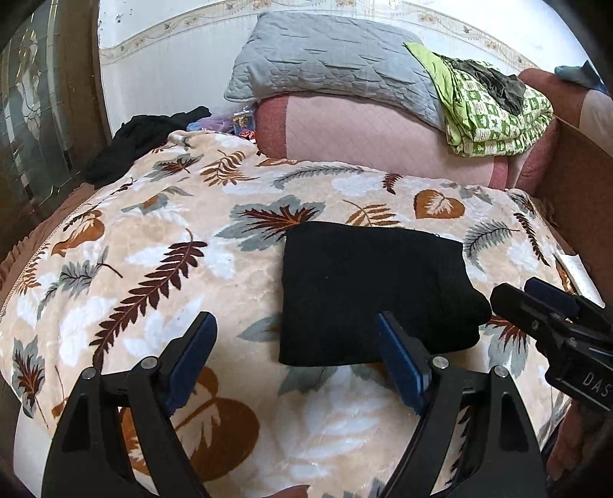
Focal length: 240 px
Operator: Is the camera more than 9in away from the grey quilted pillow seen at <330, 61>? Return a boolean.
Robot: True
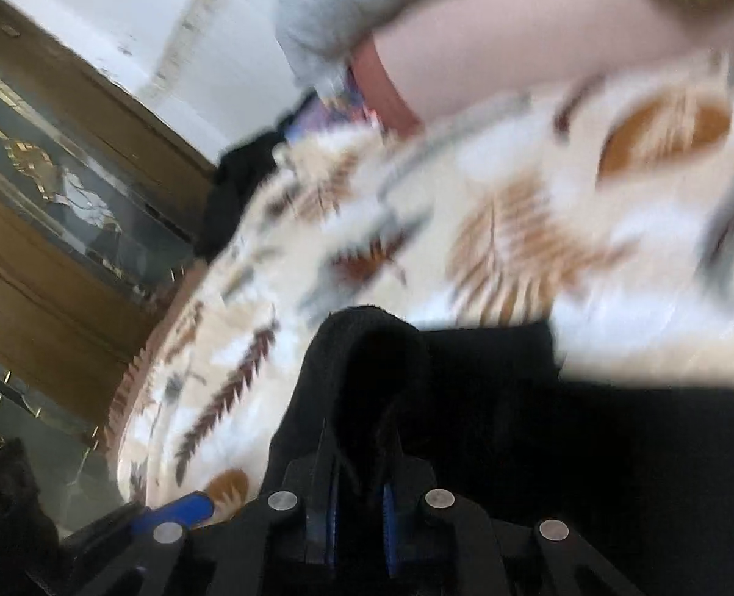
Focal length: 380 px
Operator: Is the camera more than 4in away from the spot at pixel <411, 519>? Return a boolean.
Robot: False
